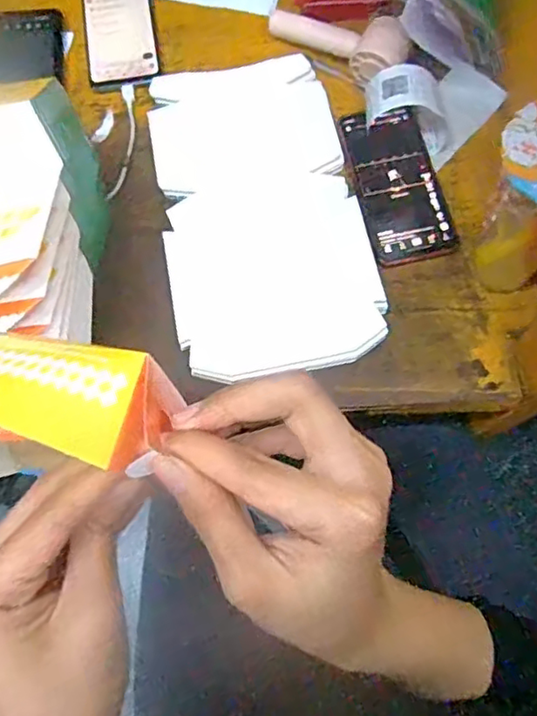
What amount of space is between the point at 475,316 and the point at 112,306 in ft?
1.054

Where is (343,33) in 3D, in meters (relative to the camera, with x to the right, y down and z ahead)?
(0.074, -0.325, 0.575)

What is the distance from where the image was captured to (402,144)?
22.74 inches

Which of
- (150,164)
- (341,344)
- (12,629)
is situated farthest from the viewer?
(150,164)

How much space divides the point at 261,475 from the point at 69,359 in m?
0.094

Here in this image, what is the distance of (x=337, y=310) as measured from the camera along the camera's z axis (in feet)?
1.740

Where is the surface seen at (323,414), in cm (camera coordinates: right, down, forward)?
(2.1, 2.1, 23.2)

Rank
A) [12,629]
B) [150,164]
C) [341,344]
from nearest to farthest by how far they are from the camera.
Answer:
[12,629]
[341,344]
[150,164]

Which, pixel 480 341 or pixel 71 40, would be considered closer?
pixel 480 341

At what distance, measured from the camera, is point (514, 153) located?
376 mm

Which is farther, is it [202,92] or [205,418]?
[202,92]

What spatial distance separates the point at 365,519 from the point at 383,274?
0.343m

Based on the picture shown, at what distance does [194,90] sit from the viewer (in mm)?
595

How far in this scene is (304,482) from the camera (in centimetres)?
22.9

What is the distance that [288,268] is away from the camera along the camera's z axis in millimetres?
550

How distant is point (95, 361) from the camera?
0.251m

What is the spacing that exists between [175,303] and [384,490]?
1.106 ft

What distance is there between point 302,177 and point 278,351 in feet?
0.573

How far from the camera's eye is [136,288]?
536 mm

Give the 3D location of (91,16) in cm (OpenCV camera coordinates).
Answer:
(-19.2, -36.9, 63.0)

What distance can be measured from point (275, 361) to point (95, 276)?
17.7 centimetres

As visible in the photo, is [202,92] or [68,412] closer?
[68,412]

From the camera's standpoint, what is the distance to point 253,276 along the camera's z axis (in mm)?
549
